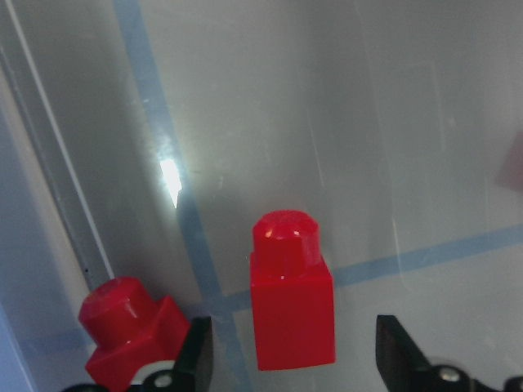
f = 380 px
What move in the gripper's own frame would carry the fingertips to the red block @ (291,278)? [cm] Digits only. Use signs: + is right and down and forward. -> [-0.2, -2.9, -1.6]
